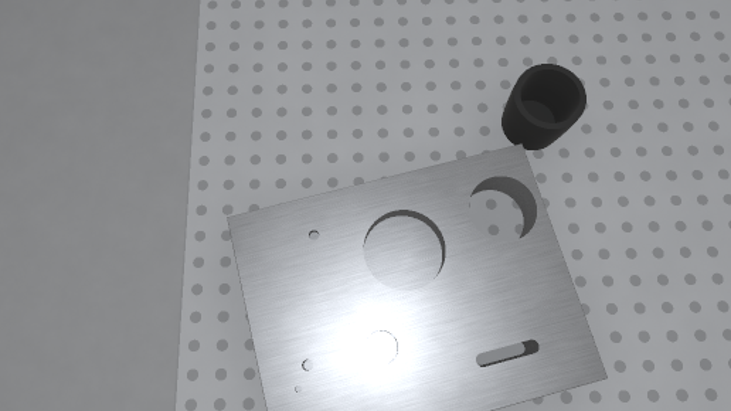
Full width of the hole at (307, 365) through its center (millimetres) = 7 millimetres
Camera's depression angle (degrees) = 74°
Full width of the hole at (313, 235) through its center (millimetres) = 7 millimetres
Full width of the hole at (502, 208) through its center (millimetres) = 46 millimetres
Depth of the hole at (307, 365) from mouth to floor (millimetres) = 13 millimetres
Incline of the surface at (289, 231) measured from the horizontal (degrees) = 0°
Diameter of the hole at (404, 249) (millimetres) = 55 millimetres
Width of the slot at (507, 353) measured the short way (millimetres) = 9 millimetres
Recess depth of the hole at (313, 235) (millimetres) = 6 millimetres
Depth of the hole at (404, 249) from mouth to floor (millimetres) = 16 millimetres
